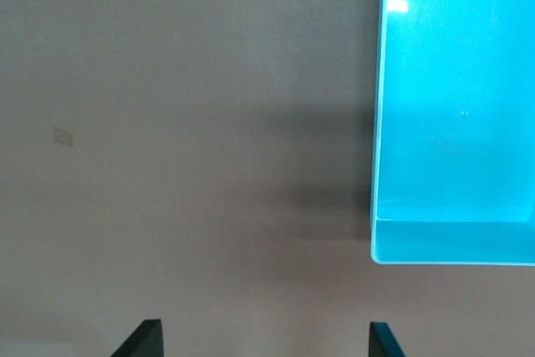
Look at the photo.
**What's the approach distance from the fingertips to the blue box at (476, 161)? Answer in a sentence.**
The gripper's remaining advance to be level with the blue box at (476, 161) is 30.7 cm.

**Where do I need to move, side to side and up and down, to be pointing at the blue box at (476, 161)? Answer in a sentence.**
In the plane at right angles to the fingers, the tool must move to align with the blue box at (476, 161) by 25.7 cm right and 8.0 cm up.

